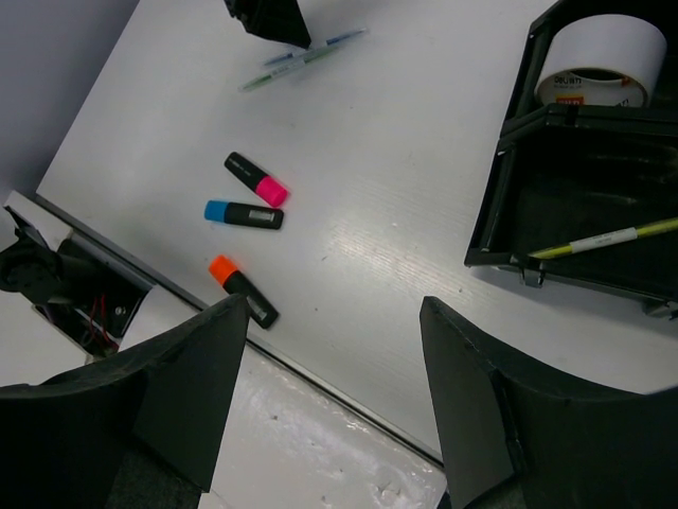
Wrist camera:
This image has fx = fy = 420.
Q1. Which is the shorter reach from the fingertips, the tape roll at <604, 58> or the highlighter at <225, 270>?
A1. the tape roll

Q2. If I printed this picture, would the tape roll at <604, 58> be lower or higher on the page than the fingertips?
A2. higher

